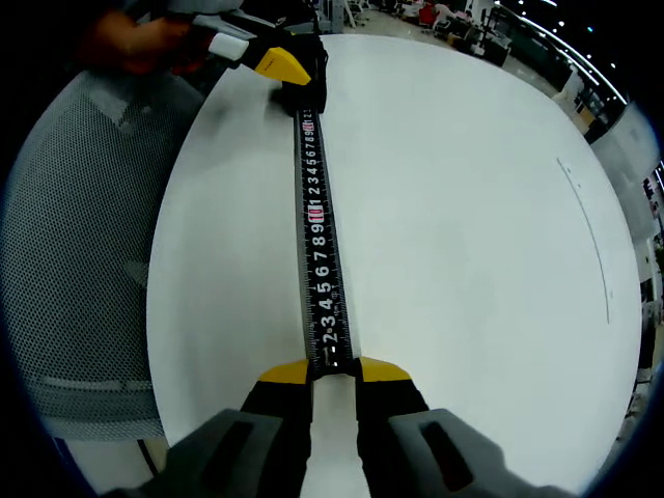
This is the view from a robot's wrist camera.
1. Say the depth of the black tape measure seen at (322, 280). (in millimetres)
131 millimetres
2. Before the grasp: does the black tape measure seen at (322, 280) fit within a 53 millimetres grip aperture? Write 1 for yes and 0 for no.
1
